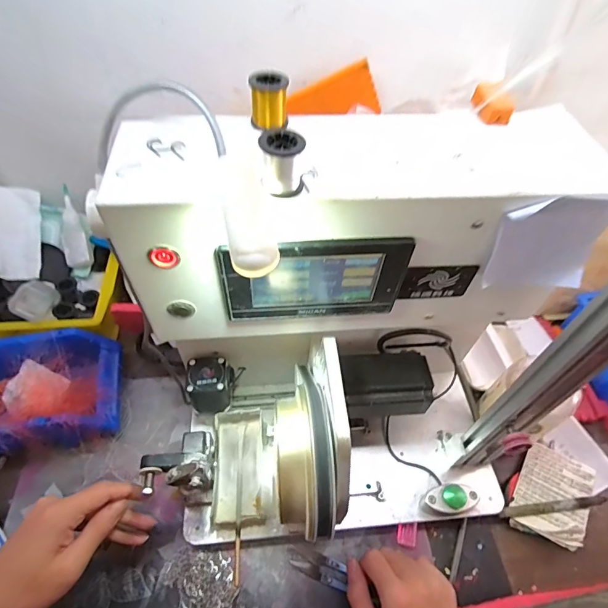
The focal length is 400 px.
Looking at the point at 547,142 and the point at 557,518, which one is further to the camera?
the point at 557,518

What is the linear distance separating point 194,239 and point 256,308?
7.8cm

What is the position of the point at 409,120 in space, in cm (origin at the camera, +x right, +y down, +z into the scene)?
(8.4, -14.5, 32.0)

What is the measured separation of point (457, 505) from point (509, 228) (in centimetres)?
29.5

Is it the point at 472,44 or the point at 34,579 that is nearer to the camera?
the point at 34,579

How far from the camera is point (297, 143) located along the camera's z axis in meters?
0.231

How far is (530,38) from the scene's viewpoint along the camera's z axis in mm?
506

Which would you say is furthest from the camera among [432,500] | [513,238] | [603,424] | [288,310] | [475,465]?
[603,424]

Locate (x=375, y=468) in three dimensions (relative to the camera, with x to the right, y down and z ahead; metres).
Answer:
(0.082, 0.189, 0.465)

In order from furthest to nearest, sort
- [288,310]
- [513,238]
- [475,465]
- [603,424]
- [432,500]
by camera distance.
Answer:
[603,424], [475,465], [432,500], [288,310], [513,238]

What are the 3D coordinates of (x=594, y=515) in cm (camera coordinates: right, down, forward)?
(33.8, 24.6, 47.1)

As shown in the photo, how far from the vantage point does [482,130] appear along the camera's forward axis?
308 millimetres

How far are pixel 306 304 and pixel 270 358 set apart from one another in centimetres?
22.5

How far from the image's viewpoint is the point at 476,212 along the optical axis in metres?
0.273

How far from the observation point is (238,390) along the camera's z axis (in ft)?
1.702

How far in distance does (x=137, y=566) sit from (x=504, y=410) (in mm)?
395

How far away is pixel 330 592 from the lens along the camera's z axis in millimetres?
405

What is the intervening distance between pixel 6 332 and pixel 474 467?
59.6cm

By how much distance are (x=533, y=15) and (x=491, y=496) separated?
568mm

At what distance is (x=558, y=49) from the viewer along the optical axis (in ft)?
1.669

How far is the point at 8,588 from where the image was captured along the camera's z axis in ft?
1.004

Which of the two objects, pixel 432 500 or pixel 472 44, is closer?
pixel 432 500

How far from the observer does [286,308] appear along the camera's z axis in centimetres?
32.9
